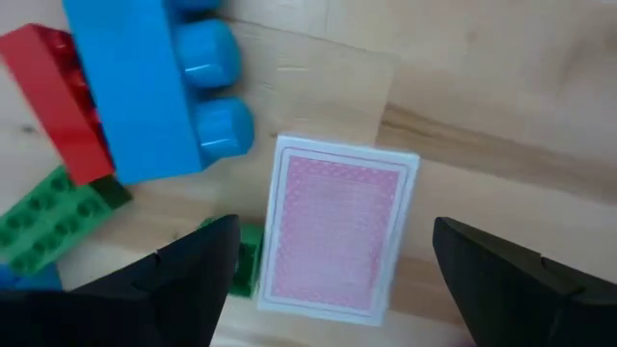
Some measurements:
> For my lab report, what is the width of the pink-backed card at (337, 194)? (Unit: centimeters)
6.7 centimeters
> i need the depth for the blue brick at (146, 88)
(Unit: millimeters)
126 millimeters
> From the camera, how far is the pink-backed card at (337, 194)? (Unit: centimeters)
14.8 centimeters
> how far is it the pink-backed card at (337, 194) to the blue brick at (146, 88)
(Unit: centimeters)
9.4 centimeters
